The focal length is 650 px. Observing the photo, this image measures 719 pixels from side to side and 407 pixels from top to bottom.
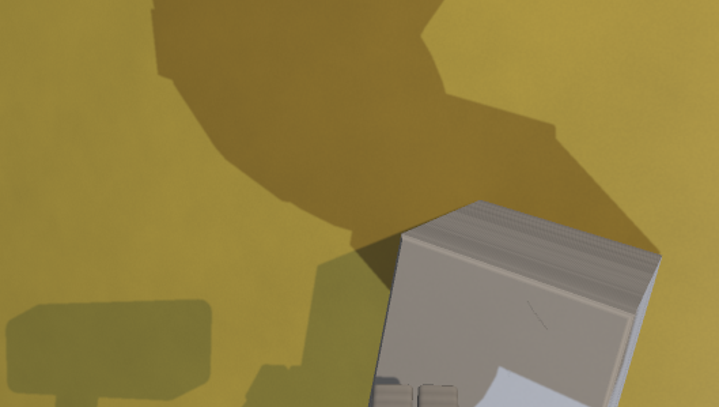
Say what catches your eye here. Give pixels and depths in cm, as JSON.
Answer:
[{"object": "block", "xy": [517, 345], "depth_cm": 13.4}]

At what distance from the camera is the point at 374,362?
216 mm

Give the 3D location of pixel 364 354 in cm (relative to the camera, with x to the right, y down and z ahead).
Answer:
(0.2, 5.0, 21.8)

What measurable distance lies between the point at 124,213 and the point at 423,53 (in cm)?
14.5

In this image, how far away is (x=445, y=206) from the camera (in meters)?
0.19

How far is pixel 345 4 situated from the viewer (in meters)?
0.20

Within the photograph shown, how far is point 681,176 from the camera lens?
0.16 m

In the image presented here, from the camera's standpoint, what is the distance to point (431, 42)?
188 millimetres

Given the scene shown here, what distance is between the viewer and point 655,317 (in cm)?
16.7

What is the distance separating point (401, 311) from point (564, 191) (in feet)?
0.20

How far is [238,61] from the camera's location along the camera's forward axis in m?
0.23

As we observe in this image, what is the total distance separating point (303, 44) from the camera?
21.1cm

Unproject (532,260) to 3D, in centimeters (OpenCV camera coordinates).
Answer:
(3.8, 1.3, 14.2)
